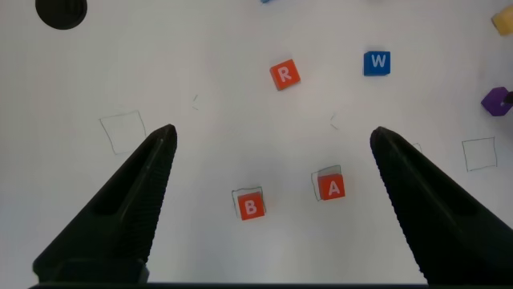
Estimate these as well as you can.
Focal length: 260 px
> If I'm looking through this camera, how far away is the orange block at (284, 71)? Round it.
Maybe 33cm.
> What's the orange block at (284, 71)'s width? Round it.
Somewhere near 3cm.
